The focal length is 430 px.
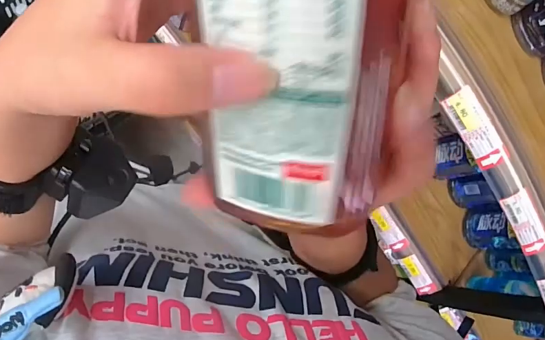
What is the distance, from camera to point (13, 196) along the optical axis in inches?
7.59

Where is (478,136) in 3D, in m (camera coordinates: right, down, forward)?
(0.221, -0.028, 0.414)

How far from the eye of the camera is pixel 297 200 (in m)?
0.125

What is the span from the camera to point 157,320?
188 mm

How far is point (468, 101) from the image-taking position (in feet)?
1.318

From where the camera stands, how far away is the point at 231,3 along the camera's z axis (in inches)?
3.73

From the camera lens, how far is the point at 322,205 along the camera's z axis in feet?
0.410

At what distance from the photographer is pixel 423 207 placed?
724 millimetres

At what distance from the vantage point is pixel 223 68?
0.314 feet

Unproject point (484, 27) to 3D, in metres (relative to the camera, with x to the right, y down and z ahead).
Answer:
(0.242, -0.145, 0.411)

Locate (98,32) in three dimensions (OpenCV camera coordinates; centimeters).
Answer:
(-4.7, -3.7, 10.3)

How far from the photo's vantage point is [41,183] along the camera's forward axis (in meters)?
0.206
